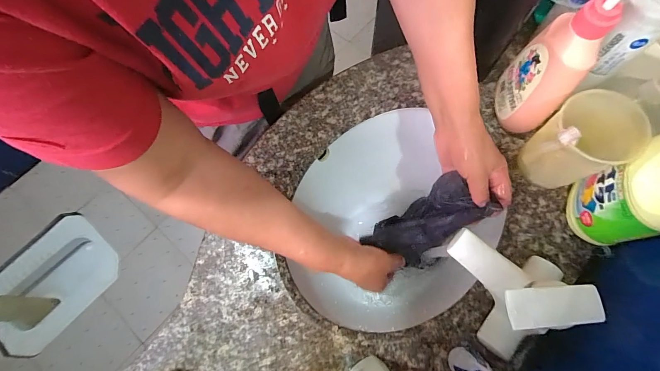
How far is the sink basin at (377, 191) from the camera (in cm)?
51.7
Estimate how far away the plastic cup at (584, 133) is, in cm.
38.6
